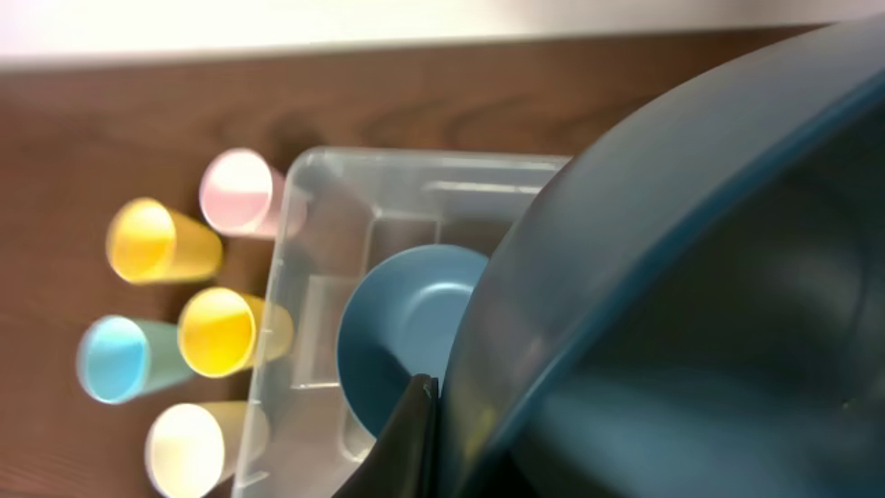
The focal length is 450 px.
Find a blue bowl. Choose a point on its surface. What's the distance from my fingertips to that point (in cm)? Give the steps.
Where the fingertips would meet: at (437, 412), depth ≈ 9.5 cm
Blue bowl: at (404, 311), depth ≈ 41.2 cm
Ahead = object depth − fingertip depth = 41.2 − 9.5 = 31.7 cm
Right of the fingertips ≈ -3.1 cm
Down from the fingertips ≈ 2.4 cm
Total distance = √(ahead² + right² + down²) = √(31.7² + (-3.1)² + 2.4²) = 31.9 cm
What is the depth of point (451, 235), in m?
0.447
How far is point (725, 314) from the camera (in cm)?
13.2
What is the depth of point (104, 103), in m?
0.602
